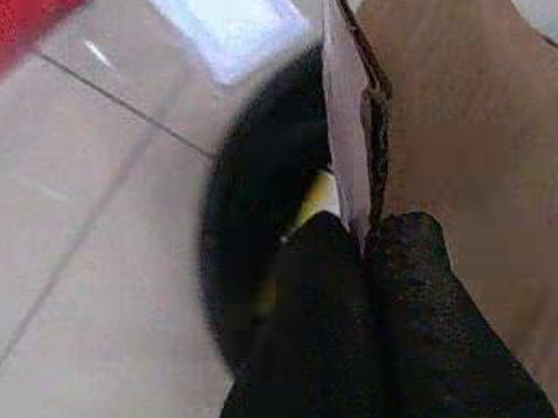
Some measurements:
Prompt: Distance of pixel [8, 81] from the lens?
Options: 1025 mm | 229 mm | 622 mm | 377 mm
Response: 622 mm

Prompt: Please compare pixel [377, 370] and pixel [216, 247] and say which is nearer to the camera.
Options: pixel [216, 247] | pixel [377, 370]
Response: pixel [377, 370]

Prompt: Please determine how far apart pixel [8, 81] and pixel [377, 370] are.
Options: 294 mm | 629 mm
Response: 629 mm

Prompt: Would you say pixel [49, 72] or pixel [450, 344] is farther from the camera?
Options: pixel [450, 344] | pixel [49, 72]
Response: pixel [49, 72]

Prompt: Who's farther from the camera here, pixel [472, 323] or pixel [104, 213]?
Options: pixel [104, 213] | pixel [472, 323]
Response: pixel [104, 213]

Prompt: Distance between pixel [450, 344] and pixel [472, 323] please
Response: 5 mm

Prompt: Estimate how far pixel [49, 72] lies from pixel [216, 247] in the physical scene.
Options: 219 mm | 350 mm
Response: 350 mm

